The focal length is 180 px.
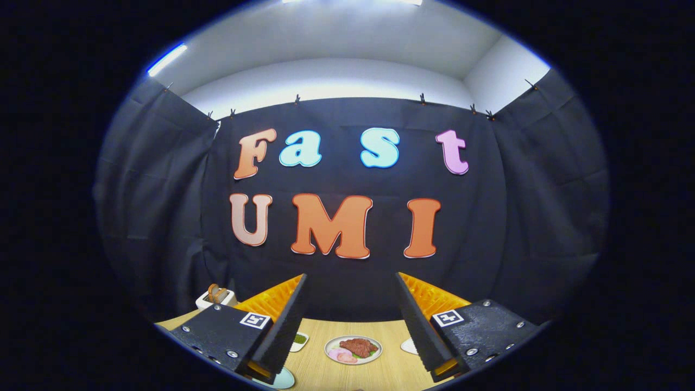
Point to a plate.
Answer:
(353,349)

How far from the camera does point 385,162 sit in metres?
0.755

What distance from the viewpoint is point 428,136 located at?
29.87 inches

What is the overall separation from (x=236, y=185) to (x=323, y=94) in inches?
34.07

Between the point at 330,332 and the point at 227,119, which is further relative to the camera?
the point at 227,119

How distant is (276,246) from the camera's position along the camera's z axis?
76.4cm

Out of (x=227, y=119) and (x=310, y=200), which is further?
(x=227, y=119)

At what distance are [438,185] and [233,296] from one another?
1.058m

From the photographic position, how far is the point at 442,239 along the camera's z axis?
720 millimetres

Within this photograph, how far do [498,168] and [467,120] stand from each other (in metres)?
0.359

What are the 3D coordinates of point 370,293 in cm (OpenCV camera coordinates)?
(8.3, 47.9, 71.7)

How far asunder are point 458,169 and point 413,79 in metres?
0.950

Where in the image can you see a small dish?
(299, 340)

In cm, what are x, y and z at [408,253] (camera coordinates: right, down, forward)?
(24.8, 25.7, 72.2)

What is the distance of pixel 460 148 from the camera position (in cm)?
75.2

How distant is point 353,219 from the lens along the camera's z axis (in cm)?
74.0

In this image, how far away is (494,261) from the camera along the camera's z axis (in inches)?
27.36

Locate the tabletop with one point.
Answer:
(317, 369)

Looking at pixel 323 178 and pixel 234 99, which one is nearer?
pixel 323 178

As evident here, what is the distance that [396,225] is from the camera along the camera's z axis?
0.733m
